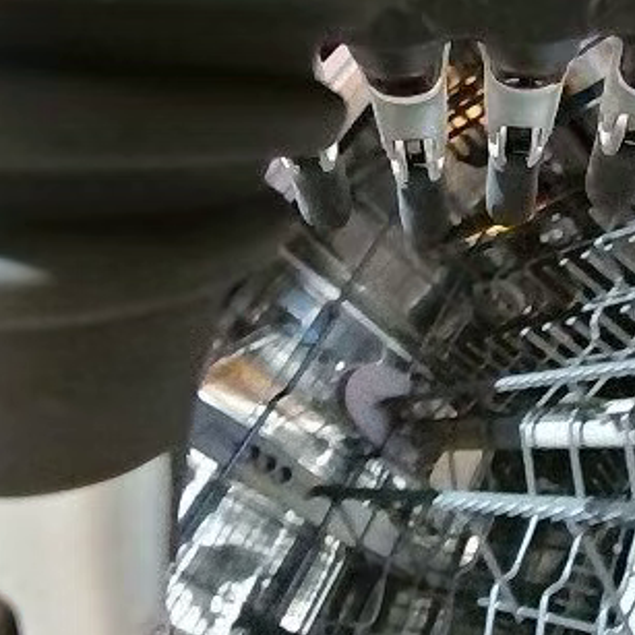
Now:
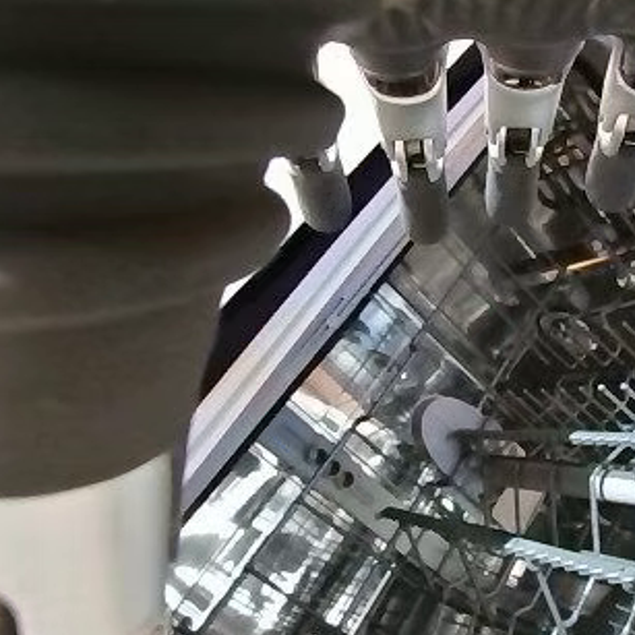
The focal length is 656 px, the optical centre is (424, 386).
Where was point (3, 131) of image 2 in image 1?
on the gripper
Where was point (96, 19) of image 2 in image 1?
on the gripper
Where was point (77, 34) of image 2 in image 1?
on the gripper
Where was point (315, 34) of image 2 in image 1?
on the gripper
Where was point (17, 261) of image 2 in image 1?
on the gripper
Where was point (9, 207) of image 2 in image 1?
on the gripper
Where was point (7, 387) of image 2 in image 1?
on the gripper
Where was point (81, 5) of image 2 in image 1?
on the gripper
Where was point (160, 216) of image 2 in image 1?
on the gripper
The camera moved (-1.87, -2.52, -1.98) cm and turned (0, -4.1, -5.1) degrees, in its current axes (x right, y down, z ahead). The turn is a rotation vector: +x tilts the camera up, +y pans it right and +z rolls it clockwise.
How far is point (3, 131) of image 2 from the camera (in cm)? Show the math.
In image 1: it moves with the camera, so can't triangulate
Estimated depth ≈ 4.3 cm
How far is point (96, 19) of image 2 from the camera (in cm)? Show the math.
In image 1: it moves with the camera, so can't triangulate
Estimated depth ≈ 4.3 cm
